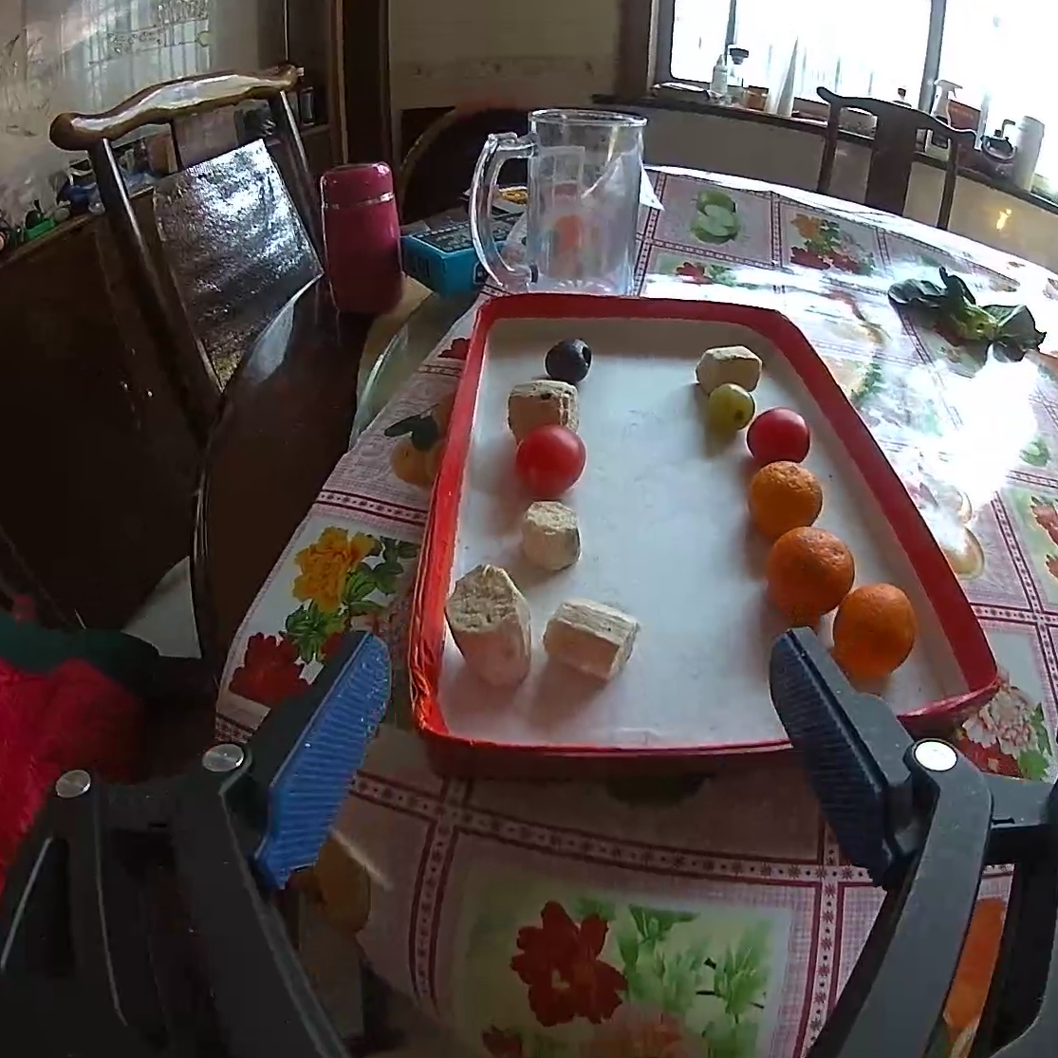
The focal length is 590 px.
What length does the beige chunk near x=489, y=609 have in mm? Around 42 mm.
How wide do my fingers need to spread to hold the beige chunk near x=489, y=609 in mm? Around 24 mm.
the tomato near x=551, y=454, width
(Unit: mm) Around 32 mm.
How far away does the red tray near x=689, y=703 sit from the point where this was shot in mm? Around 192 mm.
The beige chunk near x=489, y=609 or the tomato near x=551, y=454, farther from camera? The tomato.
